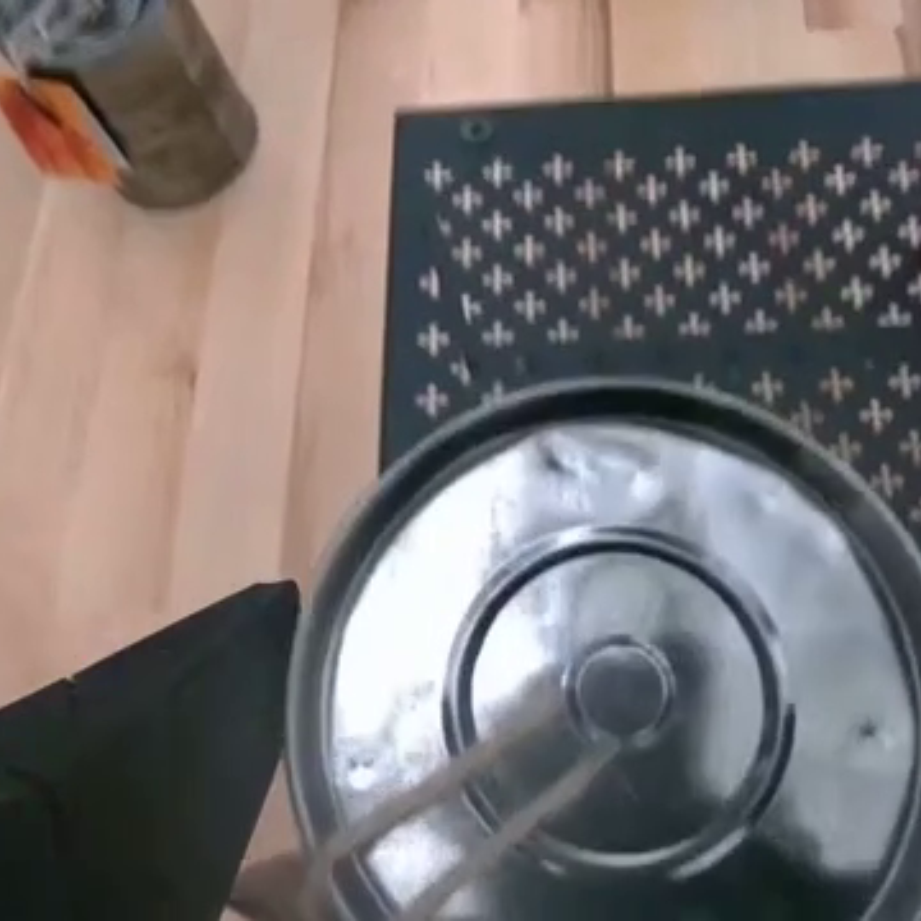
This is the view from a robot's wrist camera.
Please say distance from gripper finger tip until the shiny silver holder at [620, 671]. Approximately 1.2cm.
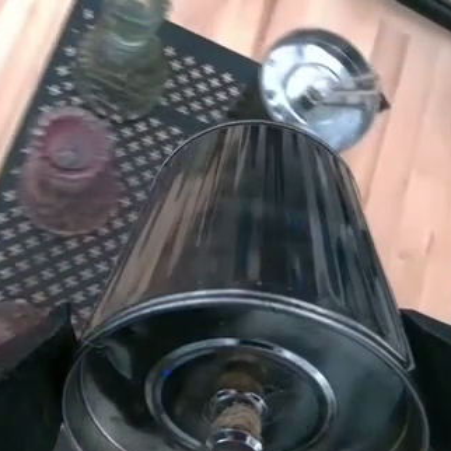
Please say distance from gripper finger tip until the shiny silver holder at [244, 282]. Approximately 3.5cm.
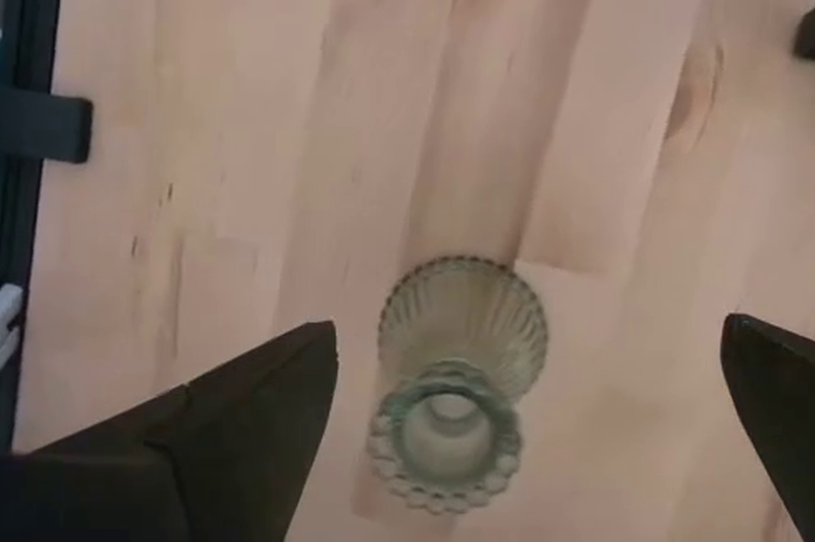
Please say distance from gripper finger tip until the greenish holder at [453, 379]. Approximately 3.6cm.
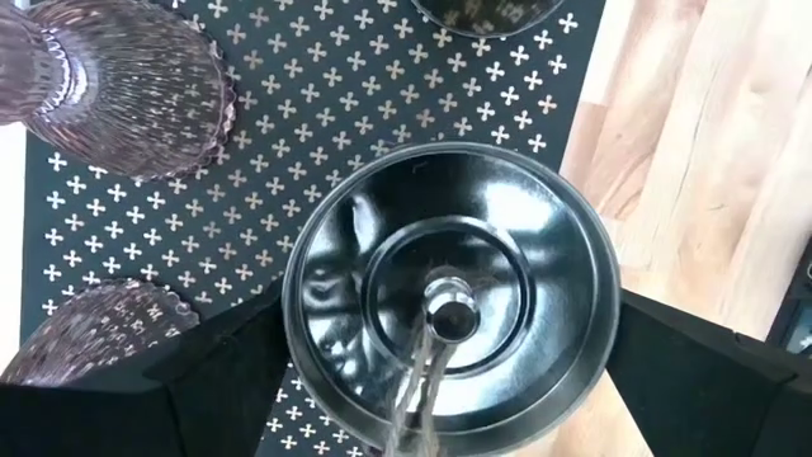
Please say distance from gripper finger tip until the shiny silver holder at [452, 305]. Approximately 2.3cm.
